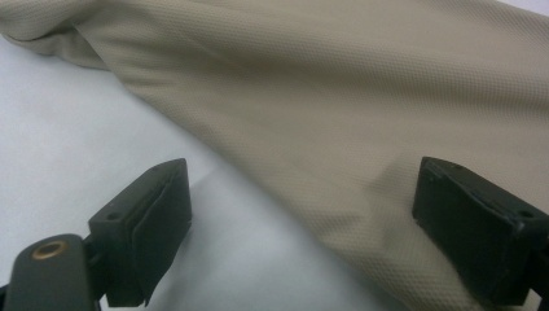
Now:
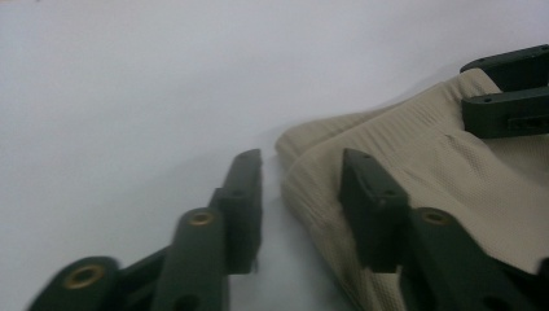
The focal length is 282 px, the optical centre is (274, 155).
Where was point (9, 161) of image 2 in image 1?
out of view
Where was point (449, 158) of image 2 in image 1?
out of view
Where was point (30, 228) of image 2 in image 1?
out of view
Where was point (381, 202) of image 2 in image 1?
on the gripper
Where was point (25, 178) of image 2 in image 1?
out of view
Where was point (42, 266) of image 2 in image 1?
out of view
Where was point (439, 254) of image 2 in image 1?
on the gripper
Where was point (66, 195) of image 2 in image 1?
out of view
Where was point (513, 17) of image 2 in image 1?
out of view
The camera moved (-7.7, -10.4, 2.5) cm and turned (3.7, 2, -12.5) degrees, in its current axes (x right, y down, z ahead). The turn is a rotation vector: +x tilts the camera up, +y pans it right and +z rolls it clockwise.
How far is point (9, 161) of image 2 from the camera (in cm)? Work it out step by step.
In image 1: out of view, so can't triangulate
Estimated depth ≈ 11.7 cm
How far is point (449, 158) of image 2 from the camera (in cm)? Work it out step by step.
In image 1: out of view, so can't triangulate
Estimated depth ≈ 13.2 cm
